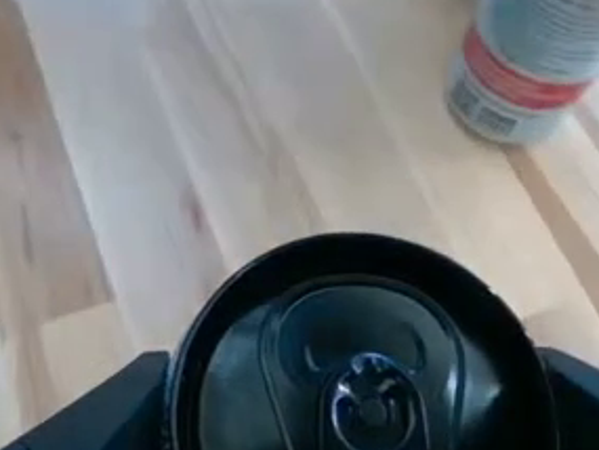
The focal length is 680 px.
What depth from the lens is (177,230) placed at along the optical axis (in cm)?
27.2

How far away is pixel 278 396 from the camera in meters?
0.090

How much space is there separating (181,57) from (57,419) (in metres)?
0.252

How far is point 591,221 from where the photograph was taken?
11.68 inches

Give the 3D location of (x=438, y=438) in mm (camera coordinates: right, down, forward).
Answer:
(18, 28, 88)

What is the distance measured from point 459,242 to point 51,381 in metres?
0.169

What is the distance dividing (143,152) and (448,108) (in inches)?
5.40

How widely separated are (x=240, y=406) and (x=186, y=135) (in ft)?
0.705

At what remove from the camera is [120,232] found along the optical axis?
0.880 ft

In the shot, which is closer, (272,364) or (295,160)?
(272,364)

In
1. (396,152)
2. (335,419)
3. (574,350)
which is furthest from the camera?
(396,152)

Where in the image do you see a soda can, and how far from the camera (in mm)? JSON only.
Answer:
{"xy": [362, 423], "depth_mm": 87}

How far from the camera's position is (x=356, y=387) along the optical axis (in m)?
0.089

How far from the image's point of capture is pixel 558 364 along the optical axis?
9.7 cm

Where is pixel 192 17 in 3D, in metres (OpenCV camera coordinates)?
(-0.050, -0.096, 0.319)

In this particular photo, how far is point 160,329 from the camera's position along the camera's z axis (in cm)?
25.3

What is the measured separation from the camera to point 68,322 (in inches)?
9.84

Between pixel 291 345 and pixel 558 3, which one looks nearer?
pixel 291 345
